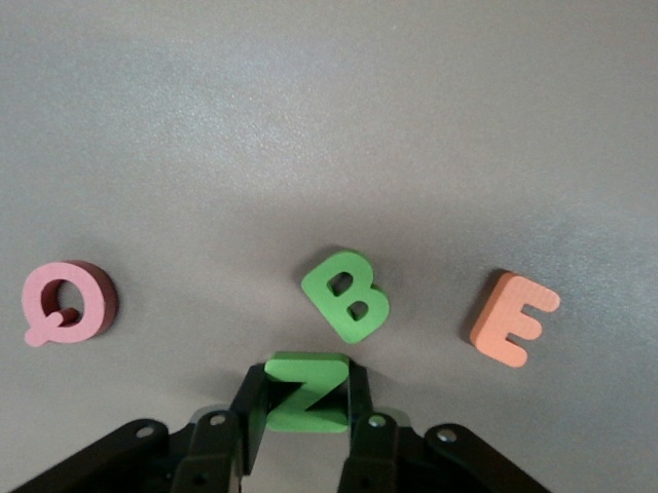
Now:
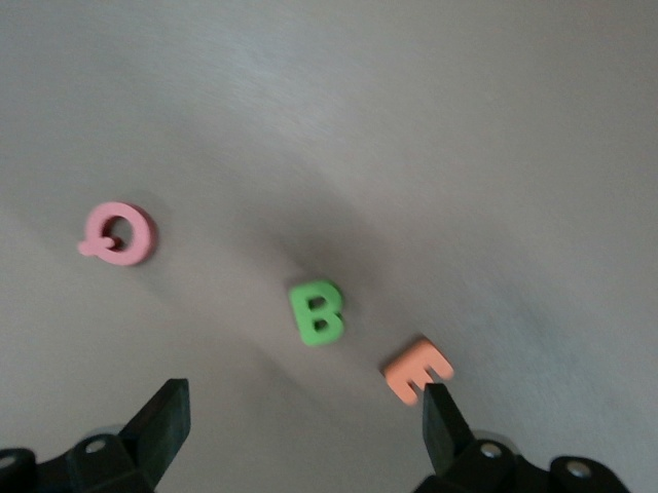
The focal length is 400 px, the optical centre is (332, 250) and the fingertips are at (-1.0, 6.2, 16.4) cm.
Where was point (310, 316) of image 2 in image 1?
[340, 303]
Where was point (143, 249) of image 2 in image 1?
[102, 309]
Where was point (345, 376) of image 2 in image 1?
[420, 364]
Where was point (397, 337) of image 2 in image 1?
[468, 287]
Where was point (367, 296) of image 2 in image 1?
[403, 248]
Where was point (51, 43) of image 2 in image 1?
out of view
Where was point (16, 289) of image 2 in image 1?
out of view
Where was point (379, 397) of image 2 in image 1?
[477, 374]
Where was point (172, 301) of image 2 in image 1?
[164, 359]
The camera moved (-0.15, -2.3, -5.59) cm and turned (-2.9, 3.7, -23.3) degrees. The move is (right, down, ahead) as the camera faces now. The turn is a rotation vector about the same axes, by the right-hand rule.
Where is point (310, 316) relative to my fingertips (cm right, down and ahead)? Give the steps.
Match in image 1: (340, 303)
Lens distortion: small
Corrected for the turn = (340, 303) rotated by (2.9, -3.7, 23.3) degrees = (297, 277)
Shift in y = 277 − 316 = -39 px
Pixels from centre = 277 − 250 = 27 px
Depth = (focal length × move down − pixels from centre × move ahead) ÷ shift = (400 × (-2.3) − 27 × (-5.59)) ÷ (-39) = (-920 − (-150.93)) ÷ (-39) = -769.07 ÷ (-39) = 19.7 cm
Right of the camera = (x − centre x) × depth ÷ focal length = (310 − 332) × 19.7 ÷ 400 = -1.1 cm
Down from the camera = (y − centre y) × depth ÷ focal length = (316 − 250) × 19.7 ÷ 400 = 3.3 cm
Offset = (right, down, depth) − fingertips = (-1.1, 3.3, 19.7) − (-1.0, 6.2, 16.4) = (-0.1, -2.9, 3.3) cm
Would the fingertips close on that exact spot? no
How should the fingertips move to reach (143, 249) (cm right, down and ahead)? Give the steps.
Match in image 1: (102, 309)
Lens distortion: small
Corrected for the turn = (102, 309) rotated by (2.9, -3.7, 23.3) degrees = (66, 186)
Shift in x = 66 − 143 = -77 px
Pixels from centre = 66 − 332 = -266 px
Depth = (focal length × move right − pixels from centre × move ahead) ÷ shift = (400 × (-0.15) − (-266) × (-5.59)) ÷ (-77) = (-60 − 1486.94) ÷ (-77) = -1546.94 ÷ (-77) = 20.1 cm
Right of the camera = (x − centre x) × depth ÷ focal length = (143 − 332) × 20.1 ÷ 400 = -9.5 cm
Down from the camera = (y − centre y) × depth ÷ focal length = (249 − 250) × 20.1 ÷ 400 = -0.1 cm
Offset = (right, down, depth) − fingertips = (-9.5, -0.1, 20.1) − (-1.0, 6.2, 16.4) = (-8.5, -6.3, 3.7) cm
Would the fingertips close on that exact spot? no
